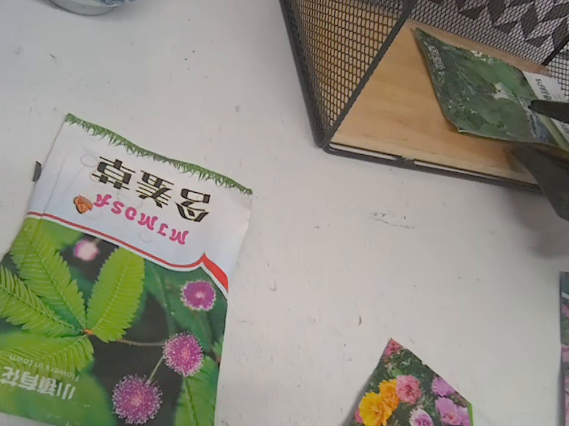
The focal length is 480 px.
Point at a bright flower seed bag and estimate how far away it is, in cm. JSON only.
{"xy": [92, 340], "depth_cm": 20.7}
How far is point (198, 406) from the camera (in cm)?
21.1
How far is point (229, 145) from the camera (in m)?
0.294
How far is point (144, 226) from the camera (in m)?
0.243
